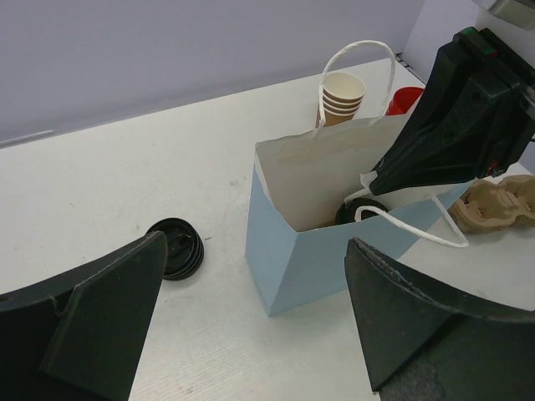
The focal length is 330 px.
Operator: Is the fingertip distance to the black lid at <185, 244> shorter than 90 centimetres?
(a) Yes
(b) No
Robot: a
